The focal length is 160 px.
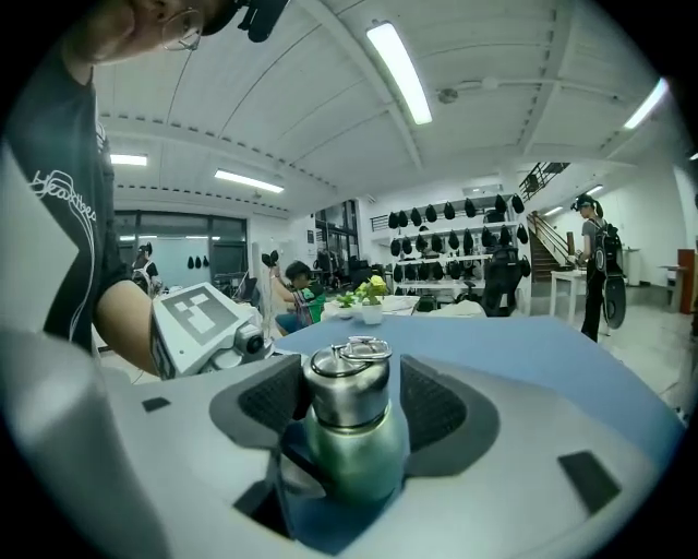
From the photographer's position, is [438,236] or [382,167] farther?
[382,167]

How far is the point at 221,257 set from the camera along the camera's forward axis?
3403 mm

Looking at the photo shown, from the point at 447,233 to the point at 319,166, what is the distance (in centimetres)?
239.3

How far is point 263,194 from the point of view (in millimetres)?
3281

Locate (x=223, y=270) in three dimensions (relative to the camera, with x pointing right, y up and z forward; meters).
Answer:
(-3.027, 0.153, 3.425)

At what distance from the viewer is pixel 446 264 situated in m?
2.101

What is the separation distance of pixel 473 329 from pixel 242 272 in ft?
15.220

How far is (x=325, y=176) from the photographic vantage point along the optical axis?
2.935m

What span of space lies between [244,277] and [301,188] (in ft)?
8.339

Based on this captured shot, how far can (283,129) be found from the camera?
1.605m

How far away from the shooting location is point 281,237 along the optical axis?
4.456 metres

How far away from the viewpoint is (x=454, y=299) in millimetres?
2301

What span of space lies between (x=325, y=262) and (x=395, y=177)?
346.0 centimetres

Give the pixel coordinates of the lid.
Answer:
(346, 388)

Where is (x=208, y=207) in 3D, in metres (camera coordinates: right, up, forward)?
(-3.077, 1.518, 2.836)

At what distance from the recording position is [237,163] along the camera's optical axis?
2.034 metres

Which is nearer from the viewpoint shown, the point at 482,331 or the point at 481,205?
the point at 482,331

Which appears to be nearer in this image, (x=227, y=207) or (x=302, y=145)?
(x=302, y=145)
